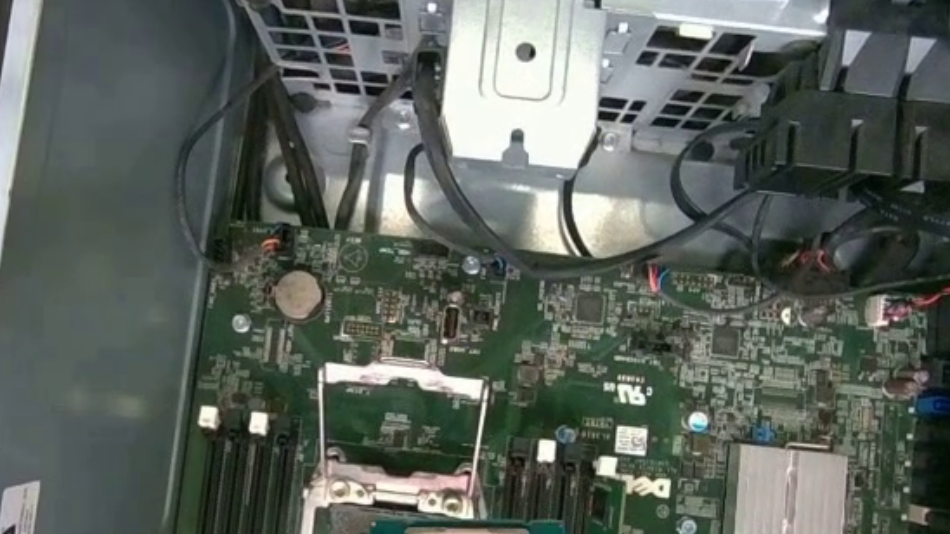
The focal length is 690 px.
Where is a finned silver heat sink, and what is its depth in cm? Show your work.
Position in the image: (782, 498)
Endpoints: (727, 497), (845, 506)
Size in the image = √((845 - 727)² + (506 - 497)²) = 118 px
Real size ≈ 4.7 cm
Depth = focal length × real size / size in the image = 690 × 4.7 / 118 = 27.5 cm
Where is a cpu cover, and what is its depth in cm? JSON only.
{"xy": [406, 408], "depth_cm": 28.9}
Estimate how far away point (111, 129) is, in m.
0.203
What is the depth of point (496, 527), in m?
0.166
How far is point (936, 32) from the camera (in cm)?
21.7
